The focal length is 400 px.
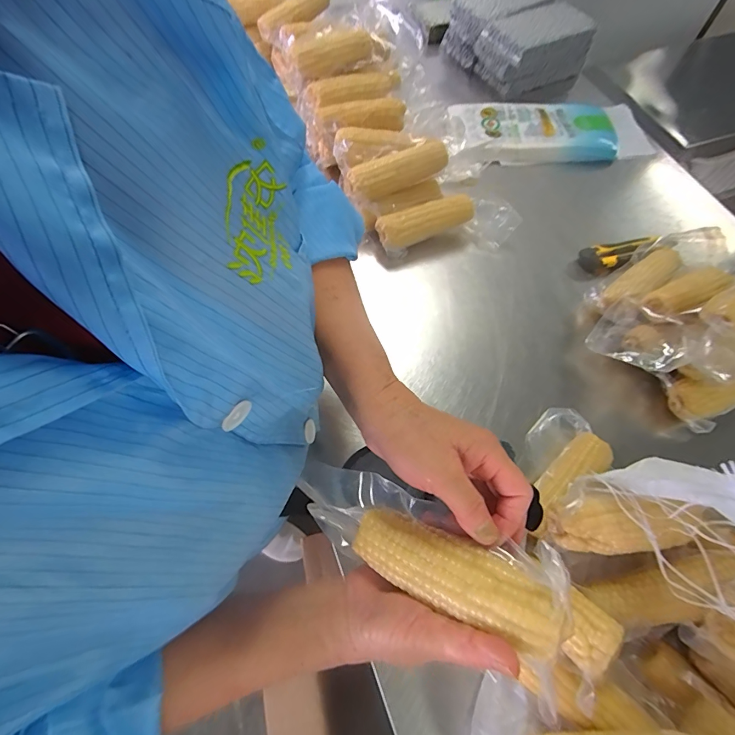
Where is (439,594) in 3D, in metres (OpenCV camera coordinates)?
(0.046, 0.144, 0.256)

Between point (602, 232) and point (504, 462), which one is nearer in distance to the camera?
point (504, 462)

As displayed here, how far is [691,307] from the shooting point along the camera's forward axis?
49.2 centimetres

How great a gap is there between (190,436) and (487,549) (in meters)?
0.195

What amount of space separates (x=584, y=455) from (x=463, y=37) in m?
0.861

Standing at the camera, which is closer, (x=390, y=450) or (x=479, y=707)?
(x=390, y=450)

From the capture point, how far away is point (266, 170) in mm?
219

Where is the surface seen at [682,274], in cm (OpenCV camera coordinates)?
(42.6, -12.6, 54.5)

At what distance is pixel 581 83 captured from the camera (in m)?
0.861

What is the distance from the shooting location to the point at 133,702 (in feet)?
0.800

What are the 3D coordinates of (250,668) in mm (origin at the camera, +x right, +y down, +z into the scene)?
(-75, 192, 257)

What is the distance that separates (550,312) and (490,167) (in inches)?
12.66

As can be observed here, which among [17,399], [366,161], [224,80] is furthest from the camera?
[366,161]

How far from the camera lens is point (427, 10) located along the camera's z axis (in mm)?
908

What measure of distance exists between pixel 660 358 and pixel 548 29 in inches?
25.82

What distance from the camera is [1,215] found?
4.18 inches

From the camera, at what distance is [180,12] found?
0.152m

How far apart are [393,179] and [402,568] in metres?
0.511

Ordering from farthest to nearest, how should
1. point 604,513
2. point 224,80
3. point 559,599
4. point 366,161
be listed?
point 366,161, point 604,513, point 559,599, point 224,80

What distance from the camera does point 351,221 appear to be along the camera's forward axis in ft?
1.156

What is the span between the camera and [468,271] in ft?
2.008

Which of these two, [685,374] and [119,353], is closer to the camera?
[119,353]

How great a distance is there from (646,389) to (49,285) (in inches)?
24.88
